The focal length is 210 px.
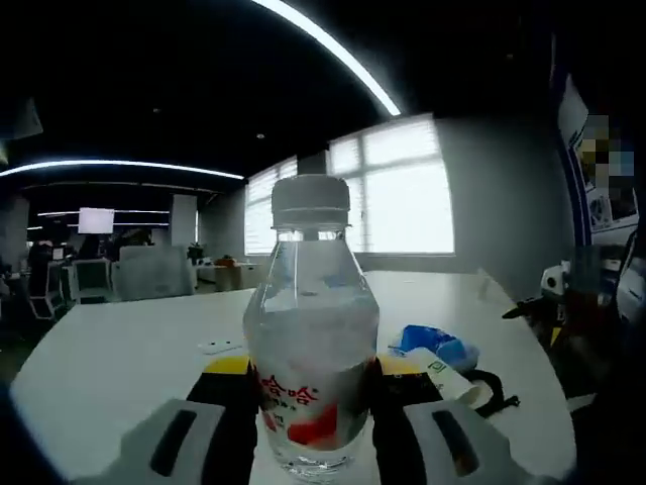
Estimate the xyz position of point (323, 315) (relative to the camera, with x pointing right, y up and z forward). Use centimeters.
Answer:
(0.1, -2.1, 7.5)

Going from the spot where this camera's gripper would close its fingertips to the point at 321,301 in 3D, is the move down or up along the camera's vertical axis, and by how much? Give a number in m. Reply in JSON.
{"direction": "up", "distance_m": 0.034}

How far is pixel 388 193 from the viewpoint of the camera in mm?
2547

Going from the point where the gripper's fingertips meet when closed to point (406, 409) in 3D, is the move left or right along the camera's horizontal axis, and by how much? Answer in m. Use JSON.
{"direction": "right", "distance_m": 0.032}

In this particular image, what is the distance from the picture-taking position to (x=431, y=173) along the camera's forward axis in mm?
2134

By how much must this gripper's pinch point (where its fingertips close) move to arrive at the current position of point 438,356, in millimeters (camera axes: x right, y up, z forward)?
(150, -72, 90)

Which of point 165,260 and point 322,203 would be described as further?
point 165,260

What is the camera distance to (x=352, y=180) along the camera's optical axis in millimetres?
2899

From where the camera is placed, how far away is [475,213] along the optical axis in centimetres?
181.4

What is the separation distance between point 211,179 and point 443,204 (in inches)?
211.85

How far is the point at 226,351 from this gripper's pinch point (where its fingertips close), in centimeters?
32.5

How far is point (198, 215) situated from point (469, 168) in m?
6.943

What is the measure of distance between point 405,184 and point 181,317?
2594 mm

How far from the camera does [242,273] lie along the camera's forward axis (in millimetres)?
3340

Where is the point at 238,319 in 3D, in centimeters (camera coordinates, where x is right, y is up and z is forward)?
(-22.9, -17.9, 56.0)

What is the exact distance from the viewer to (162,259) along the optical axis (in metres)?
1.052

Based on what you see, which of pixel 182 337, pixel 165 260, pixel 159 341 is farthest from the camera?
pixel 165 260

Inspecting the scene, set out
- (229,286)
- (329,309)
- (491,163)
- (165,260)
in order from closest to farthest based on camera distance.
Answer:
(329,309), (165,260), (491,163), (229,286)

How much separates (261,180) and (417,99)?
11.875ft

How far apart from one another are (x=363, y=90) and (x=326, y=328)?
3.047 meters

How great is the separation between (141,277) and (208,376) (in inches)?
51.25

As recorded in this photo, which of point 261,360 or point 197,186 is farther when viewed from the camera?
point 197,186

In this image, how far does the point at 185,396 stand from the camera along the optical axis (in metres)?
0.199

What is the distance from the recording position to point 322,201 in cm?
8.3

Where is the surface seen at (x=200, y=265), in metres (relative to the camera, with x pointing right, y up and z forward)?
(-1.926, -0.137, 3.085)

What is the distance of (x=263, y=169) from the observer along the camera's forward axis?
14.557ft
